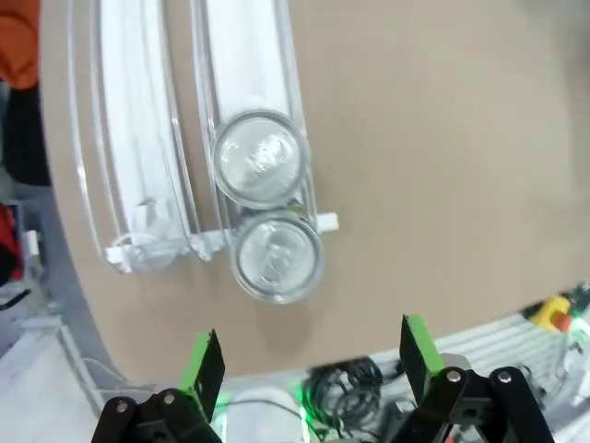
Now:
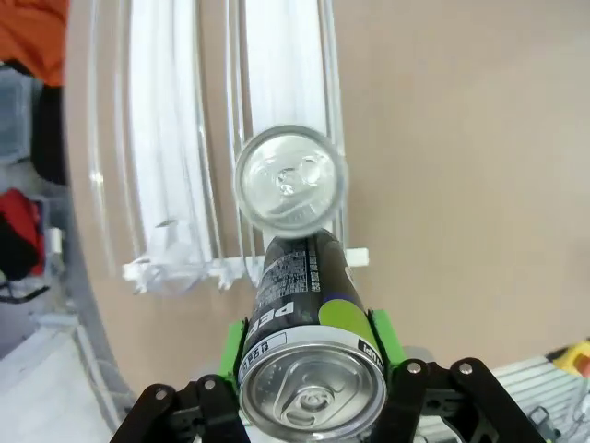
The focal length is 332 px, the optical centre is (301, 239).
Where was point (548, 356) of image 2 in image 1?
[523, 313]
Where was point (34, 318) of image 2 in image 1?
[18, 324]
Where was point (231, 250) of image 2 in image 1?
[208, 225]
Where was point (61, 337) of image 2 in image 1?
[46, 339]
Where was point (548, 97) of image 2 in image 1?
[498, 67]
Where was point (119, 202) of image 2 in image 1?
[100, 190]
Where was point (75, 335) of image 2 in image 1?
[59, 336]
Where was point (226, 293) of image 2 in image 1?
[206, 266]
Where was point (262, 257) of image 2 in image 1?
[237, 229]
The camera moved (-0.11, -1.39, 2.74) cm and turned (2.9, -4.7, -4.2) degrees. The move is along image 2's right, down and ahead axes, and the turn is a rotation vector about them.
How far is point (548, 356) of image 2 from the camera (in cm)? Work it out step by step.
Match in image 1: (523, 313)
Lens distortion: too large to triangulate
Depth by eye ≈ 52.3 cm
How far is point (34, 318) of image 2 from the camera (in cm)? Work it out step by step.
Match in image 1: (18, 324)
Lens distortion: too large to triangulate
Depth by eye ≈ 132.5 cm
